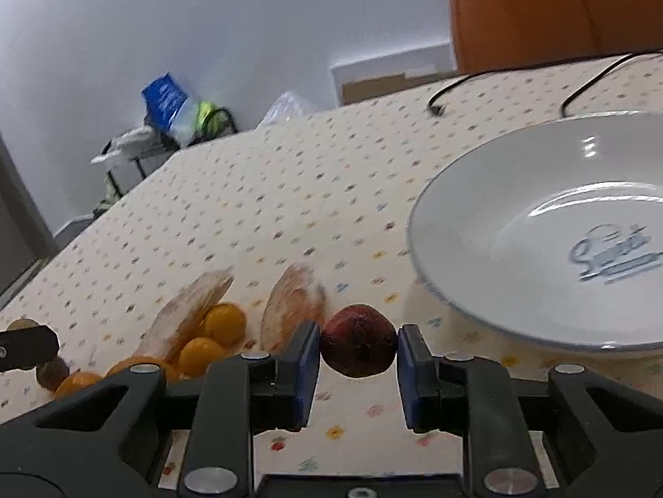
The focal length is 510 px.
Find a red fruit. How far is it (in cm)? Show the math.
Location: (356, 338)
Endpoints: (358, 305), (358, 377)
Size in pixels = 377 - 305 = 72 px
True size: about 1.9 cm
Distance = focal length * true size / size in pixels = 510 * 1.9 / 72 = 13.5 cm
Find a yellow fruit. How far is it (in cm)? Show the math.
Location: (224, 322)
Endpoints: (207, 313), (244, 333)
Size in pixels = sqrt((244 - 207)^2 + (333 - 313)^2) = 42 px
True size: about 2.3 cm
Distance = focal length * true size / size in pixels = 510 * 2.3 / 42 = 27.9 cm
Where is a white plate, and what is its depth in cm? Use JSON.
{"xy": [630, 233], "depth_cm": 24.7}
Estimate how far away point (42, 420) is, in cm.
6.5
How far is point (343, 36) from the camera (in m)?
1.745
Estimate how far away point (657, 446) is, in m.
0.057
